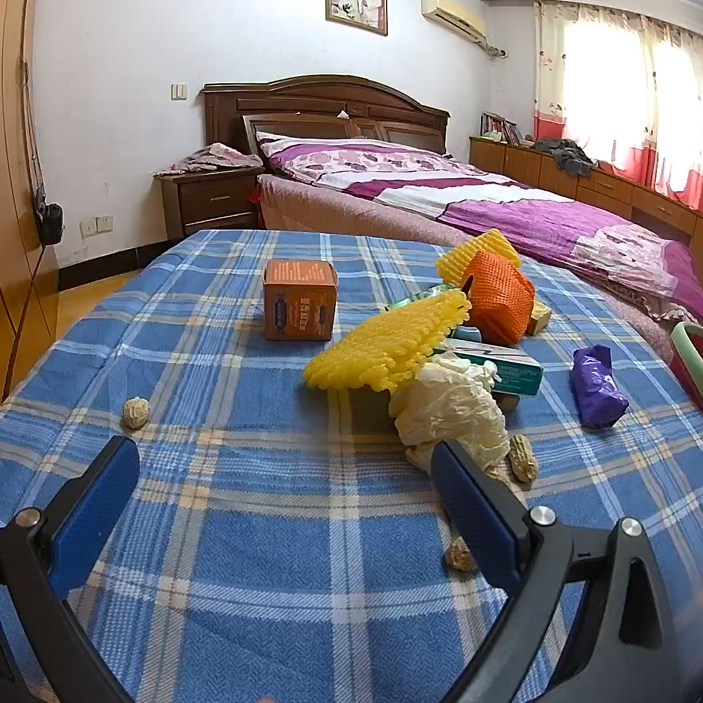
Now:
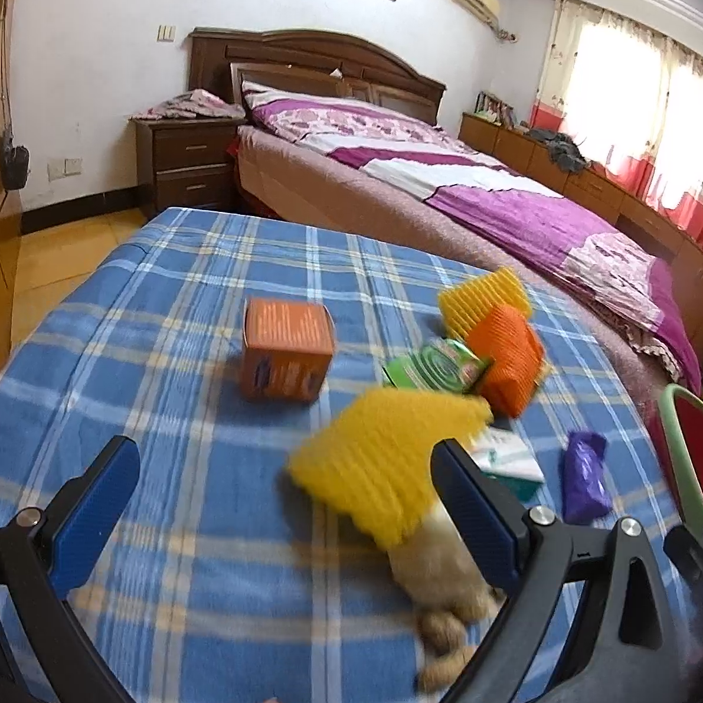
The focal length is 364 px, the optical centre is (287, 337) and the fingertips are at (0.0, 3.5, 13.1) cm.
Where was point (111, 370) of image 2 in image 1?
[156, 330]
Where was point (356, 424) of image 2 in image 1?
[359, 333]
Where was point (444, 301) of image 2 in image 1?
[440, 265]
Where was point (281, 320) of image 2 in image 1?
[293, 269]
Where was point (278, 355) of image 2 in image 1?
[290, 290]
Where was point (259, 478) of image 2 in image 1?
[281, 391]
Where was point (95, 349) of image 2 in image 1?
[142, 318]
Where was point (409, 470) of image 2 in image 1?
[405, 341]
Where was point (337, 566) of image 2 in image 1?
[352, 450]
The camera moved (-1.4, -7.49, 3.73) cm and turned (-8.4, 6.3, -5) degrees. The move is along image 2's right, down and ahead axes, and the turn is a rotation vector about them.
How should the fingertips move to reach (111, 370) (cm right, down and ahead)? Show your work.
In image 1: (156, 330)
Lens distortion: noticeable, but triangulation still works here
Corrected for the turn = (156, 330) rotated by (8.4, -6.3, 5) degrees = (110, 260)
Shift in y = 260 - 370 = -110 px
Pixels from centre = 260 - 337 = -77 px
Depth = (focal length · move down - pixels from centre · move ahead) / shift = (364 · (-7.49) - (-77) · 3.73) / (-110) = (-2726.36 - (-287.21)) / (-110) = -2439.15 / (-110) = 22.2 cm
Right of the camera ≈ -11.8 cm
Down from the camera ≈ 2.2 cm
From the fingertips = (right, down, depth) - fingertips = (-11.8, 2.2, 22.2) - (0.0, 3.5, 13.1) = (-11.8, -1.3, 9.1) cm
Between the fingers? no
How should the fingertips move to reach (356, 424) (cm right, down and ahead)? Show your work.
In image 1: (359, 333)
Lens distortion: small
Corrected for the turn = (359, 333) rotated by (8.4, -6.3, 5) degrees = (321, 284)
Shift in y = 284 - 424 = -140 px
Pixels from centre = 284 - 337 = -53 px
Depth = (focal length · move down - pixels from centre · move ahead) / shift = (364 · (-7.49) - (-53) · 3.73) / (-140) = (-2726.36 - (-197.69)) / (-140) = -2528.67 / (-140) = 18.1 cm
Right of the camera ≈ 3.6 cm
Down from the camera ≈ 4.4 cm
From the fingertips = (right, down, depth) - fingertips = (3.6, 4.4, 18.1) - (0.0, 3.5, 13.1) = (3.6, 0.9, 5.0) cm
Between the fingers? no
